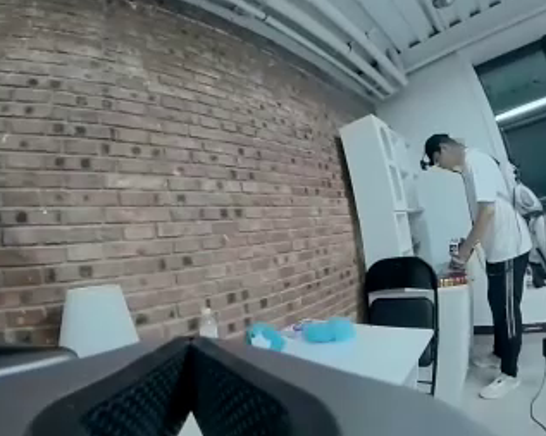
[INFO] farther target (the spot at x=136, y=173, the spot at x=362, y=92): The spot at x=362, y=92
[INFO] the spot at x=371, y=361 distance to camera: 81.7 cm
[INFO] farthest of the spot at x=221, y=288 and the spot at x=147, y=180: The spot at x=221, y=288
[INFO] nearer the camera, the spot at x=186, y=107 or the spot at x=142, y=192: The spot at x=142, y=192
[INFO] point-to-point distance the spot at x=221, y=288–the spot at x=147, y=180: 50.0 cm
